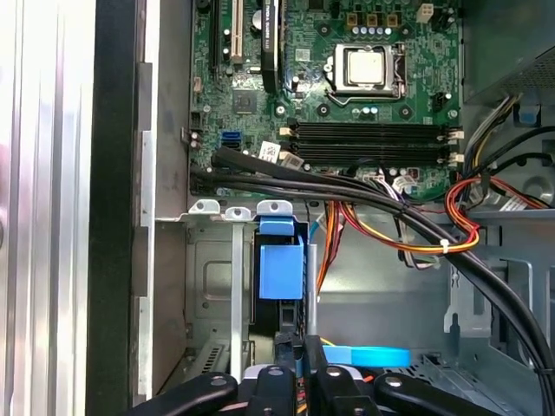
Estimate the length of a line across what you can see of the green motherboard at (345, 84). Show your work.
Physical span ~ 24.4 cm
Opposite edges: (192, 84), (459, 84)
Span in pixels = 459 - 192 = 267 px
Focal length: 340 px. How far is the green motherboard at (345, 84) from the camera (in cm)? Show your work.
Depth = focal length * physical span / span in pixels = 340 * 24.4 / 267 = 31.1 cm
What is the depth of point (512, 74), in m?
0.258
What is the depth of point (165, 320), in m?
0.243
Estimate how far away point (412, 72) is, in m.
0.313
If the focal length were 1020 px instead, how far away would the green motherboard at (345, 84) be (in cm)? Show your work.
Depth = focal length * physical span / span in pixels = 1020 * 24.4 / 267 = 93.2 cm
